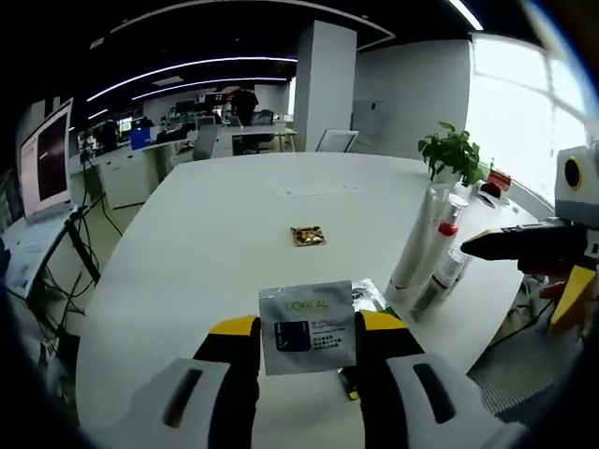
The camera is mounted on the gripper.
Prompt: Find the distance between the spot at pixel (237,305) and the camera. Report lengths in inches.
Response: 10.1 in

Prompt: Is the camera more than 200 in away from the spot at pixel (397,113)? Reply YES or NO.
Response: NO

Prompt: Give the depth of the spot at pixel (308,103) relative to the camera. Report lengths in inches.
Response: 96.5 in

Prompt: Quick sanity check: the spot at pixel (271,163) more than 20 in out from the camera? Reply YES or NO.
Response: YES

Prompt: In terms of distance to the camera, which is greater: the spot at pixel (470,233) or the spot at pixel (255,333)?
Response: the spot at pixel (470,233)

